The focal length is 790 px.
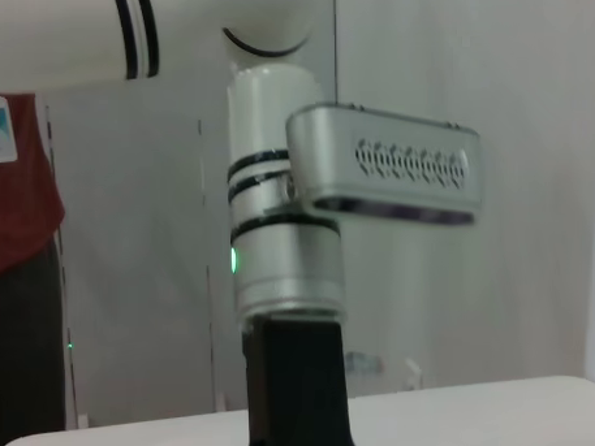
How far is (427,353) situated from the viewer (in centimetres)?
160.8

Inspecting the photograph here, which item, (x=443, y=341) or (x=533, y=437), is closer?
(x=533, y=437)

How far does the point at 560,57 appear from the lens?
1.124 meters

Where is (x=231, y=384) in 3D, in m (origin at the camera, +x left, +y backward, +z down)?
(0.177, -2.116, 0.432)

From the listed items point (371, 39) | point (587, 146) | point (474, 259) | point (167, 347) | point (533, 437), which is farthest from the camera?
point (167, 347)

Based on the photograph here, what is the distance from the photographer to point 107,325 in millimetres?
2009

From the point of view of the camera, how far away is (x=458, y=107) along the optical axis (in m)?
1.422

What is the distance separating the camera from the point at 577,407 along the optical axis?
75.9 cm

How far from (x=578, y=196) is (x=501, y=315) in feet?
0.955

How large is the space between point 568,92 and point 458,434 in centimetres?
60.0

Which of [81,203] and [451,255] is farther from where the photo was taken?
[81,203]

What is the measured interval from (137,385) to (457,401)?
1.438 metres

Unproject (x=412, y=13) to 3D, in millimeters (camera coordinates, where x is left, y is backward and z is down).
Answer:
(-232, -1596, -425)

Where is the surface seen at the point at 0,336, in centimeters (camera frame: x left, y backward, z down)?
(44.7, -121.4, 17.1)

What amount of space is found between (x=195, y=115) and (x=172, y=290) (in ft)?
1.483

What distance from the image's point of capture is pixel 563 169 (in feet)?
3.707

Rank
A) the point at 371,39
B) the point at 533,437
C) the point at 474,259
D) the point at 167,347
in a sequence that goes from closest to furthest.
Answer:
the point at 533,437
the point at 474,259
the point at 371,39
the point at 167,347

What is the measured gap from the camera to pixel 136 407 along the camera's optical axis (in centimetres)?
208.6

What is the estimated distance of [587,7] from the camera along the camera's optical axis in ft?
3.477

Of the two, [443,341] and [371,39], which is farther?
[371,39]

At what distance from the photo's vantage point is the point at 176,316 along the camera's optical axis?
6.729 ft

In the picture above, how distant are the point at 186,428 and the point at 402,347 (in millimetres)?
1072

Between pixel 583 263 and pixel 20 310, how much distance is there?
2.729 feet
